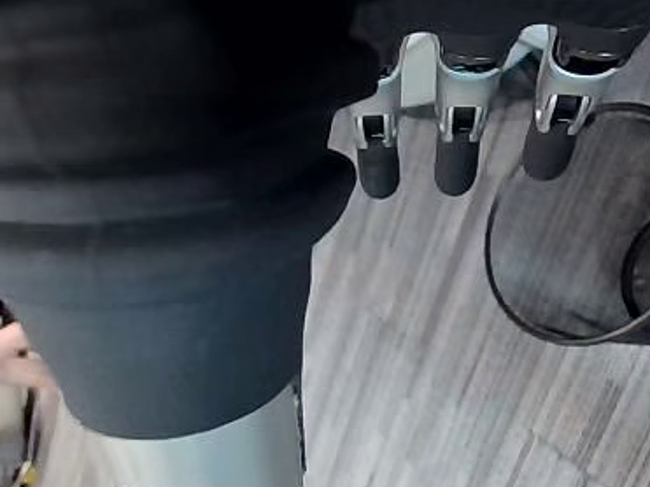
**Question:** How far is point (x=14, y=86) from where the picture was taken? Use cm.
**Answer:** Around 5.2 centimetres.

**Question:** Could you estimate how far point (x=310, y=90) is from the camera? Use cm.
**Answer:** It's about 6.3 centimetres away.

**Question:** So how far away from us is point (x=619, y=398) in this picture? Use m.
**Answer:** It's about 0.588 metres away.

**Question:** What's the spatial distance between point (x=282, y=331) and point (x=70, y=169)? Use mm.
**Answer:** About 48 millimetres apart.

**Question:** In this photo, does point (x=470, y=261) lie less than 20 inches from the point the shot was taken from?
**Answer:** No.

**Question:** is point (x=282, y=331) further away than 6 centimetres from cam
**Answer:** Yes.

